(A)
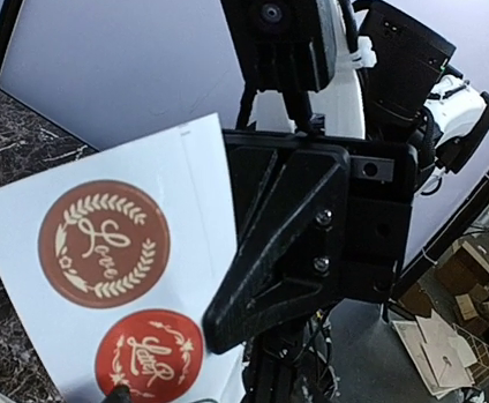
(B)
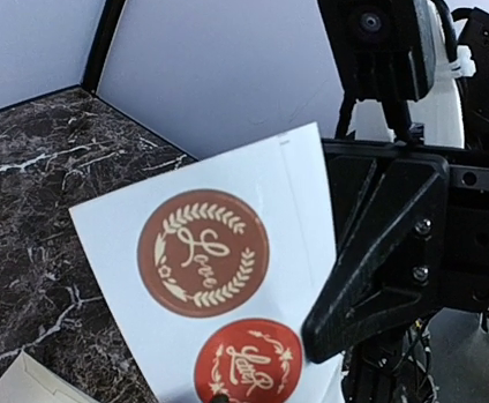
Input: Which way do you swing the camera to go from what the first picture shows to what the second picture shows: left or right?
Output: left
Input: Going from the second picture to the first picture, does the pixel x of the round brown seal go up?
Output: no
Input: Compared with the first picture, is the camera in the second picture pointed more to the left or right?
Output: left
